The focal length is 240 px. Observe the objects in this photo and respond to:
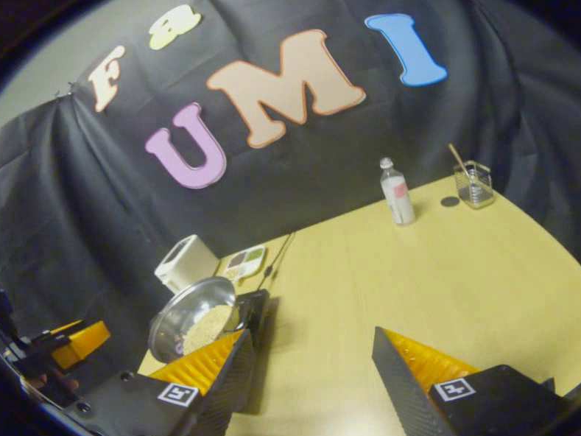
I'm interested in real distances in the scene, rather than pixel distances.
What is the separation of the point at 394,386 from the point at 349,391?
0.305m

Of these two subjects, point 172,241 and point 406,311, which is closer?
point 406,311

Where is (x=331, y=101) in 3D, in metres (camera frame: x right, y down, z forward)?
(0.110, -0.385, 0.596)

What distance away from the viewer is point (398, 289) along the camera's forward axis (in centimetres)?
43.3

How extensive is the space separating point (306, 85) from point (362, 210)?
0.504 m

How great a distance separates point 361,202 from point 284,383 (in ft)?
2.129

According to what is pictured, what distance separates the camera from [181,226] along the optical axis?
35.88 inches

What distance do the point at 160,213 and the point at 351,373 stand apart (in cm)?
92.5

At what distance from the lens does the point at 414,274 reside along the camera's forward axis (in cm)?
44.6

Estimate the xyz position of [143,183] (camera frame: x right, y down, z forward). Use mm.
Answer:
(-599, -171, 811)

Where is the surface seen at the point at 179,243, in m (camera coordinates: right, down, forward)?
(-0.457, 0.109, 0.883)

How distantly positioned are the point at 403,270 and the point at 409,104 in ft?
1.762

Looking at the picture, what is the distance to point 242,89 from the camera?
60.7 centimetres

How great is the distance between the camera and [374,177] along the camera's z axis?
0.712m

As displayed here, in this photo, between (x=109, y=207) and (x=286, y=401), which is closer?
(x=286, y=401)

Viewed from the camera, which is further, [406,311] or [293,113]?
[293,113]

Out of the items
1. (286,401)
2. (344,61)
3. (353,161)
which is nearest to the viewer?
(286,401)

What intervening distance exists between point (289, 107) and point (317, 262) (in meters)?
0.522

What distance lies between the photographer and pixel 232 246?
37.04 inches

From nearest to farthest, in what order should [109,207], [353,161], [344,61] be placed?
[344,61], [353,161], [109,207]

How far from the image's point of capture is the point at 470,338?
0.825 feet

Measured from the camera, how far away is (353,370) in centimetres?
31.8

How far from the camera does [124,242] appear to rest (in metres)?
0.873
